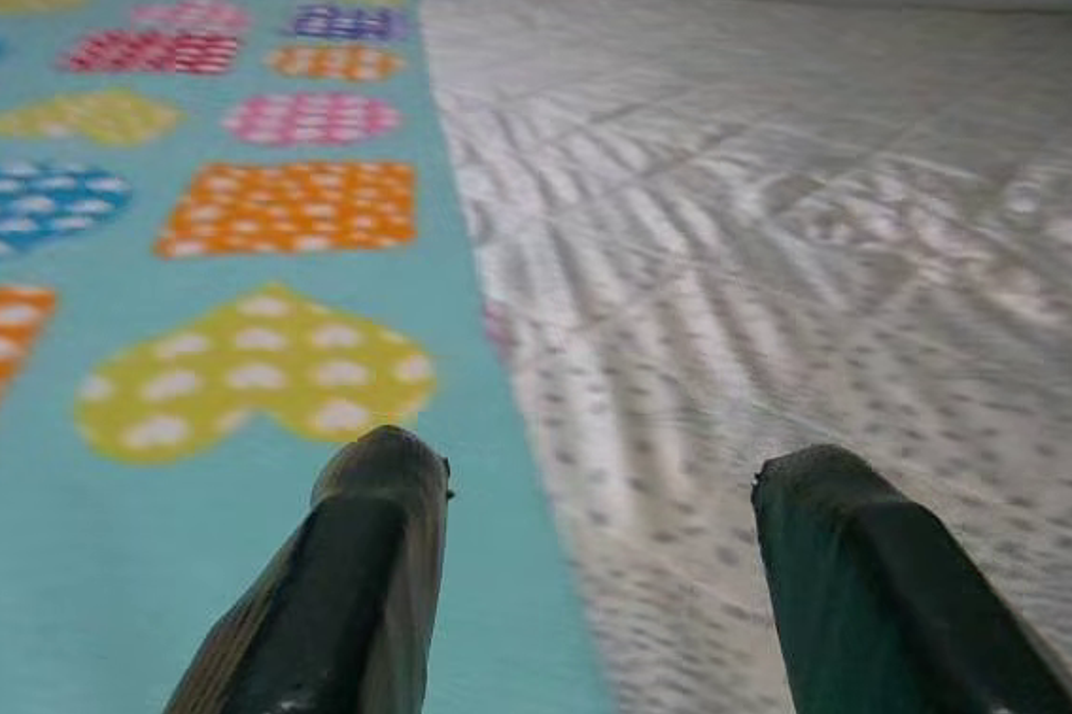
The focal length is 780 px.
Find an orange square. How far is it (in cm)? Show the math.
Position in the image: (301, 206)
Edge pixels: (173, 212), (413, 202)
Size in pixels = sqrt((413 - 173)**2 + (212 - 202)**2) = 240 px
Actual size ~ 13.4 cm
Depth = focal length * actual size / size in pixels = 780 * 13.4 / 240 = 43.5 cm
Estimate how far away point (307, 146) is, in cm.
53.5
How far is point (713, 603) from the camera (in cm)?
23.5
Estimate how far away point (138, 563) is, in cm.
22.5
